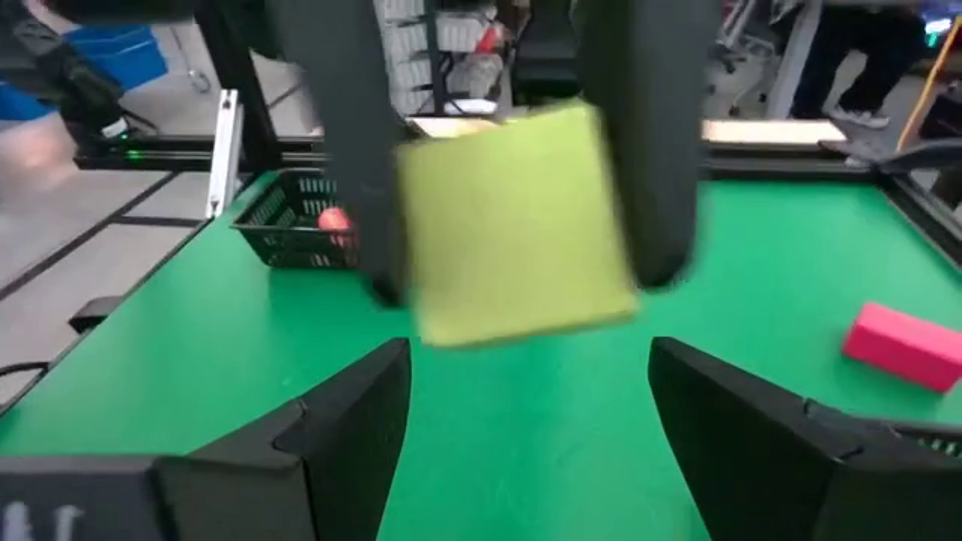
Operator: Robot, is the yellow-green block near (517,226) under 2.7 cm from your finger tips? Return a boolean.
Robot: False
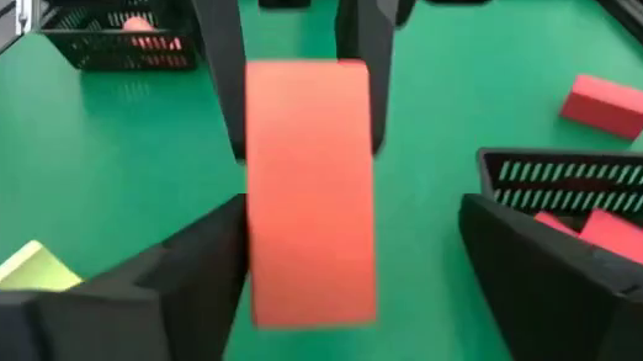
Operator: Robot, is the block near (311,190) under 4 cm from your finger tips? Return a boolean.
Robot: True
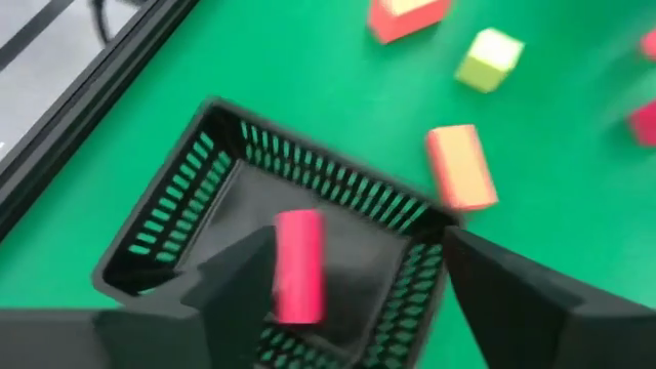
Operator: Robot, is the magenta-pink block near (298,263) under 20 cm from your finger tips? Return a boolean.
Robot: True
